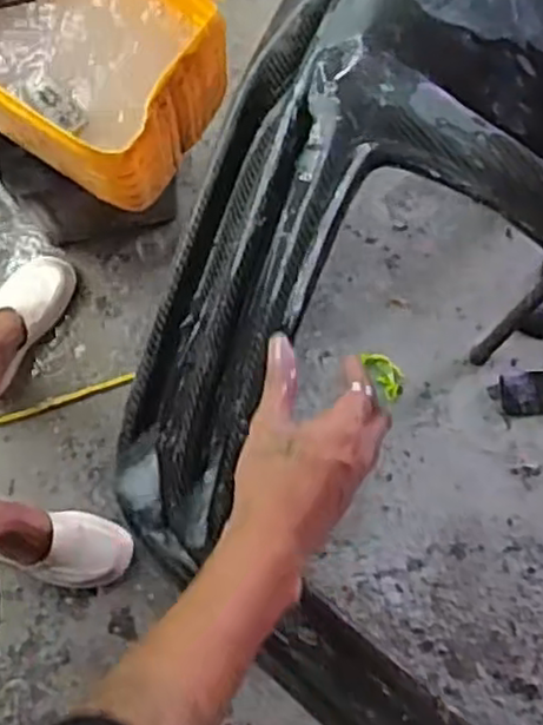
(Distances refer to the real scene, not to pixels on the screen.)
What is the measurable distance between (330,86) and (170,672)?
393 mm

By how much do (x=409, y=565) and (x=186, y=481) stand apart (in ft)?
2.788

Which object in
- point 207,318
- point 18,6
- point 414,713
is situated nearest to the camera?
point 414,713

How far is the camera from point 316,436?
0.501 metres

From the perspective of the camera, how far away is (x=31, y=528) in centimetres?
124.0

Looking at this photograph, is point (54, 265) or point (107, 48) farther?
point (54, 265)

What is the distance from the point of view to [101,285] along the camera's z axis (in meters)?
1.374

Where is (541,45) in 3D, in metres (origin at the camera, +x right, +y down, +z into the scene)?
(0.195, -0.230, 0.600)

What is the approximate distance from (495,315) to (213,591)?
3.512ft

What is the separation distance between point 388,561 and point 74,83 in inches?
34.19

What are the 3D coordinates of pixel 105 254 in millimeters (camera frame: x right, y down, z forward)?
(-281, -183, 1377)

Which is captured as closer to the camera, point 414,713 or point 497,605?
point 414,713

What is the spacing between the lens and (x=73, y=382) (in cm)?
134.6

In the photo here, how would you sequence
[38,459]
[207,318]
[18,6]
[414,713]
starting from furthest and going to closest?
[38,459] > [18,6] > [207,318] > [414,713]

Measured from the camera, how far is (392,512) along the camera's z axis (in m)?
1.378

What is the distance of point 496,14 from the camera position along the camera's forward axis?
57.8 centimetres

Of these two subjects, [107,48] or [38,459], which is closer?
[107,48]

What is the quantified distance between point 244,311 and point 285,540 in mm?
183

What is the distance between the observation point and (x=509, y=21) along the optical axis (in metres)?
0.584

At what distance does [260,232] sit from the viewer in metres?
0.590

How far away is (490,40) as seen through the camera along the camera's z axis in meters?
0.579

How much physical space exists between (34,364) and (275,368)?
35.46 inches

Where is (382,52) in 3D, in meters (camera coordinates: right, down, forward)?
(0.077, -0.215, 0.567)
